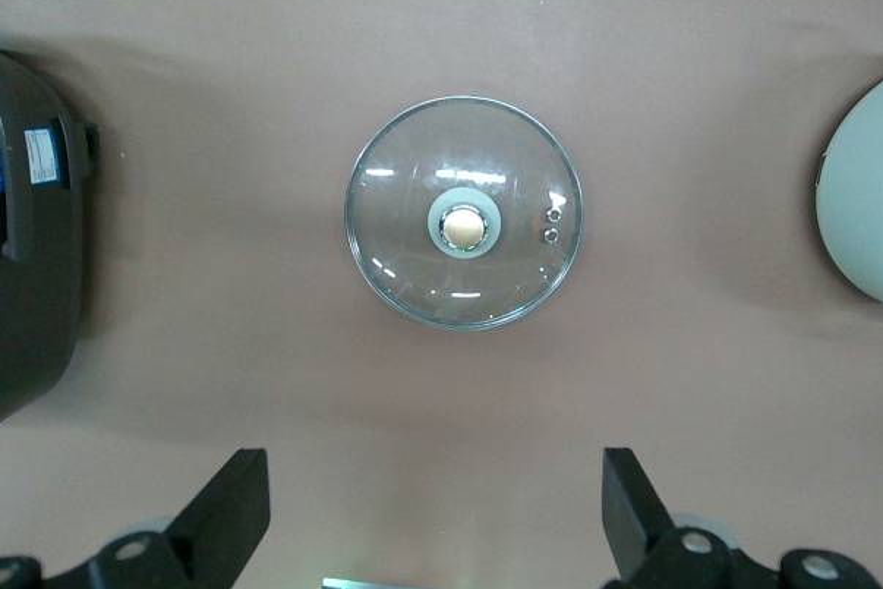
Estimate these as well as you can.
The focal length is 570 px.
**Give the distance from the end effector fingertips to the lid at (463, 202). No need to be exact.**
~0.38 m

